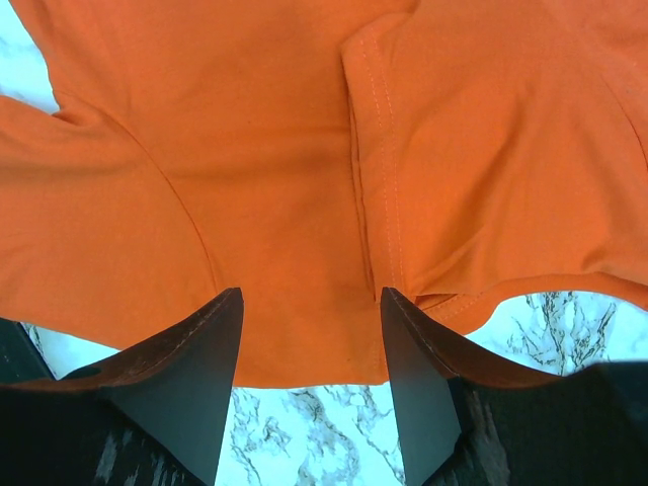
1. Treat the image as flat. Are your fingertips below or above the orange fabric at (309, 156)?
Below
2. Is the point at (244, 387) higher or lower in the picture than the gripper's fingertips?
Lower
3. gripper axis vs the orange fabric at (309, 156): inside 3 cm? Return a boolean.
True
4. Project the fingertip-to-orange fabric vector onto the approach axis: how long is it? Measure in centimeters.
9.9 cm
